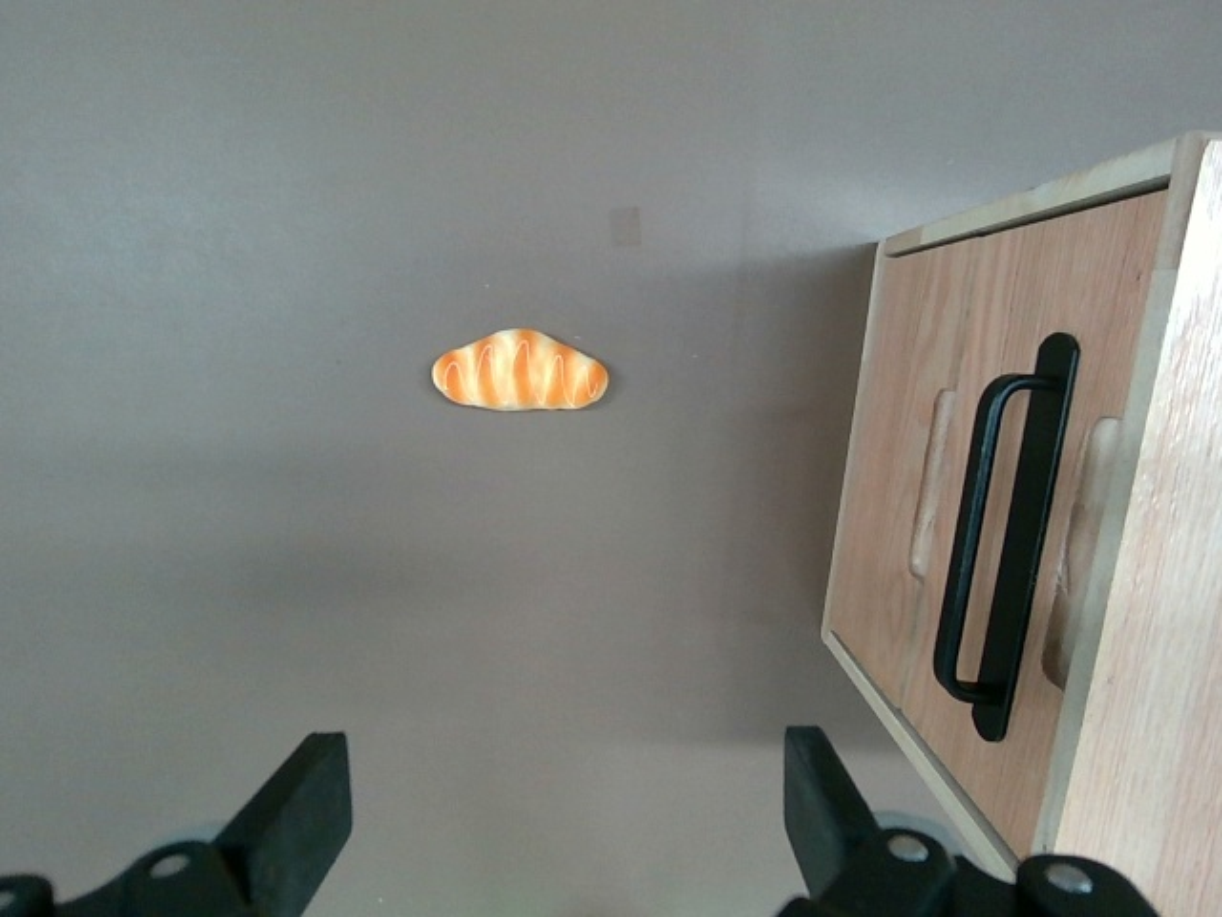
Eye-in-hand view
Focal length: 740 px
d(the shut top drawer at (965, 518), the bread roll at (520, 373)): 13in.
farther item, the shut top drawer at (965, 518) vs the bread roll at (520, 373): The bread roll.
